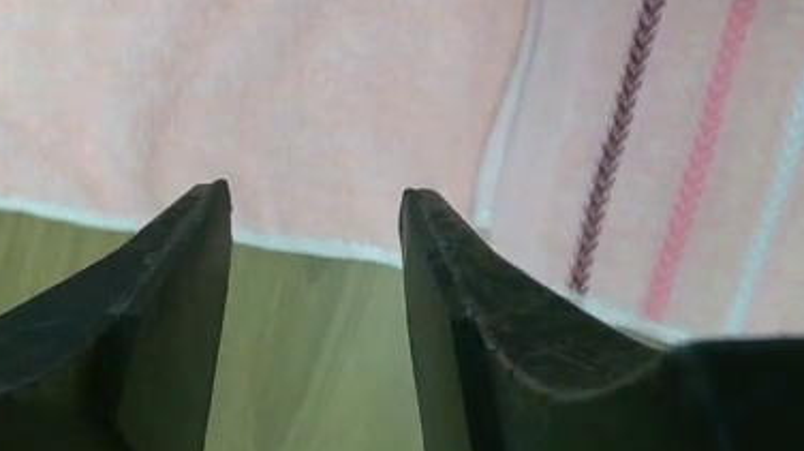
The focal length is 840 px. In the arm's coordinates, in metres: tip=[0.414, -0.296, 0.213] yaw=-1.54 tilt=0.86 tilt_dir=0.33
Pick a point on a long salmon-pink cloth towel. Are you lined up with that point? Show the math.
Long salmon-pink cloth towel: pixel (300, 54)
Spot straight below the gripper: (491, 113)
Error right in the picture ≈ -0.079 m
Error up in the picture ≈ 0.023 m
Picture right, in the arm's axes = (cos(yaw), sin(yaw)) = (cos(-1.54), sin(-1.54)) = (0.031, -1.000)
Picture up, in the arm's axes = (-sin(yaw), cos(yaw)) = (1.000, 0.031)
Move = error right × picture right + error up × picture up = -0.079 × (0.031, -1.000) + 0.023 × (1.000, 0.031) = (0.021, 0.080) m
Goal = tip + move = (0.414, -0.296) + (0.021, 0.080) = (0.435, -0.216) m
Length of the move = √(0.021² + 0.080²) = 0.083 m
Lined up (within 0.02 m)? 0.083 ≥ 0.02, so no
